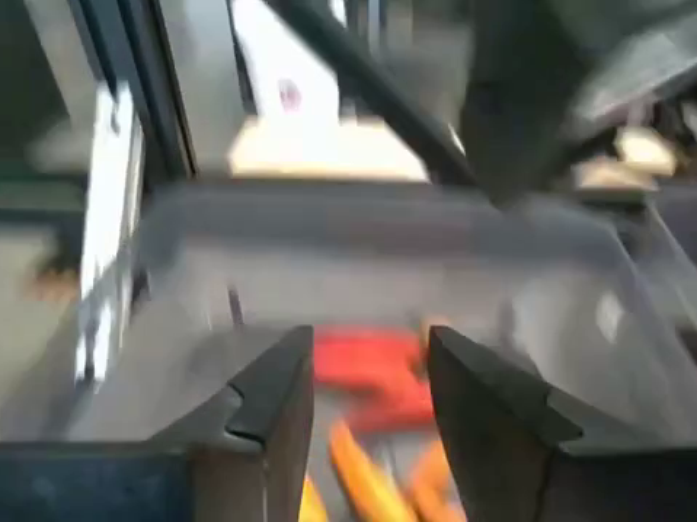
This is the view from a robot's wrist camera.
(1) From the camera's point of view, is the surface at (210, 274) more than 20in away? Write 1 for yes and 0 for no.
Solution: 0
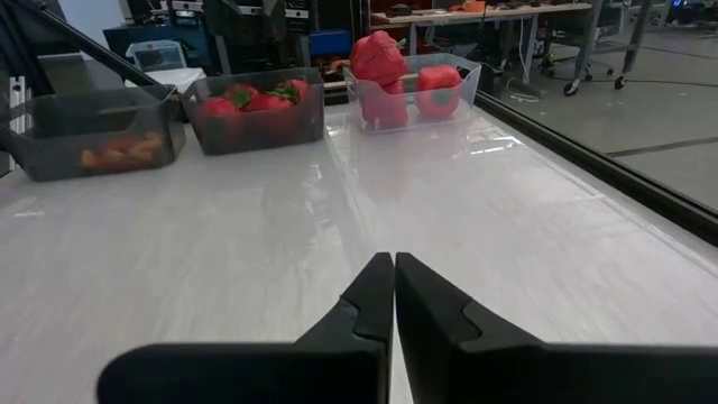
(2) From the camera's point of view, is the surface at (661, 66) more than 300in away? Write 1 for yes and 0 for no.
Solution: 0
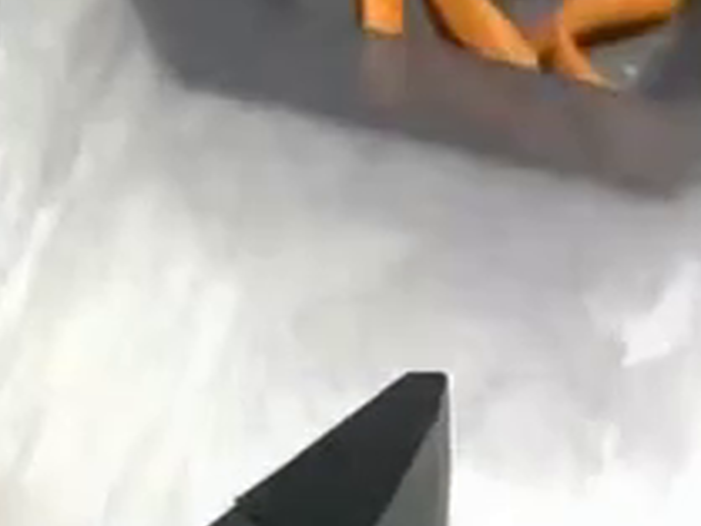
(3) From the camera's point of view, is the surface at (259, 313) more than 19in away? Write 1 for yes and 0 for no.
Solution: 0
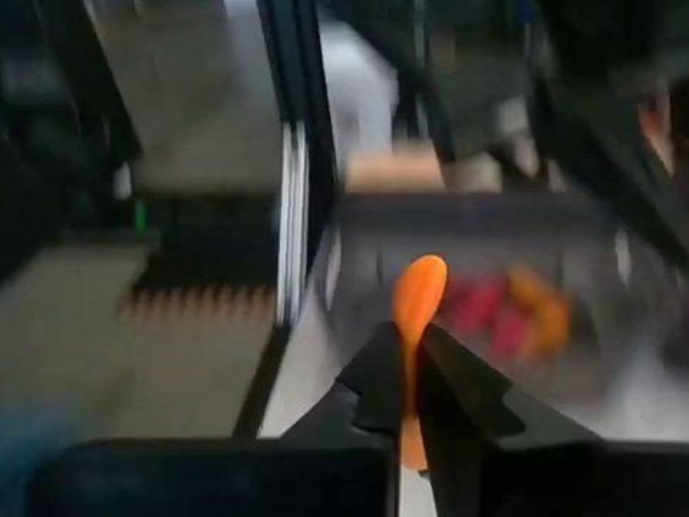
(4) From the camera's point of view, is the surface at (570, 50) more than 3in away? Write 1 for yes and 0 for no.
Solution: 1
